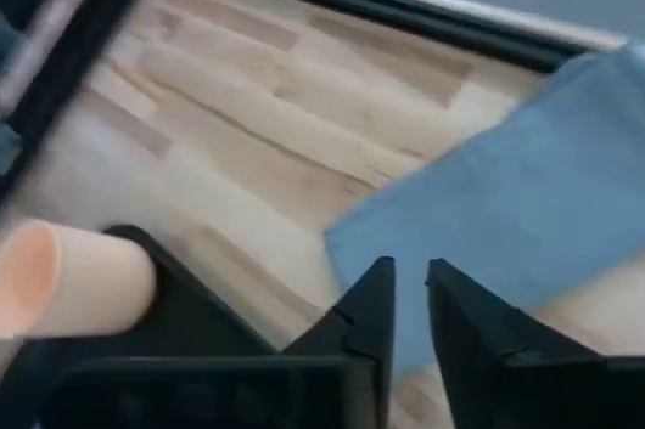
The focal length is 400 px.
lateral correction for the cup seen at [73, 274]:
left
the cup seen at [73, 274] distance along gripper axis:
0.150 m
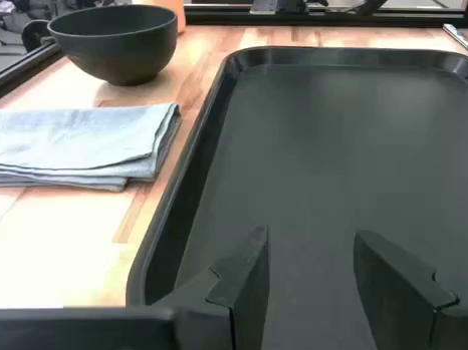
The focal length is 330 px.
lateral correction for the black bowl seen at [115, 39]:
left
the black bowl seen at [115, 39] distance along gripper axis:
0.369 m
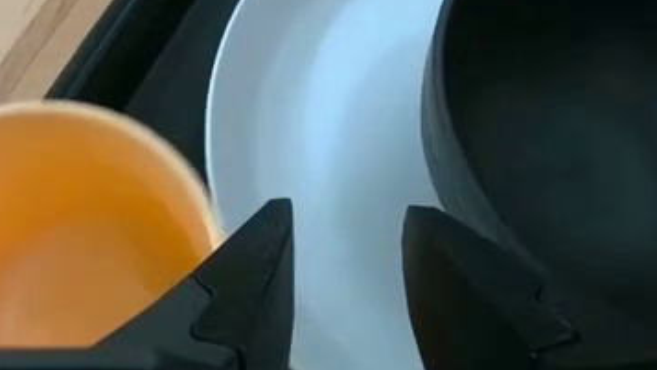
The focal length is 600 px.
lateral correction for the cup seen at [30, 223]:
left
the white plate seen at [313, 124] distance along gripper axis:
0.124 m
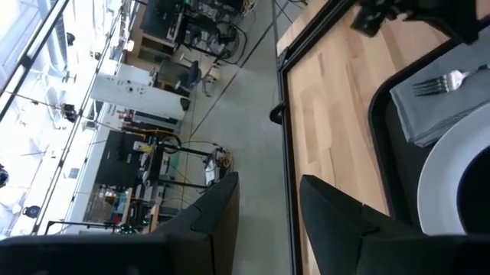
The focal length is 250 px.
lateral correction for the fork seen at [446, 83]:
right
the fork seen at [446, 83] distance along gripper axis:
0.271 m
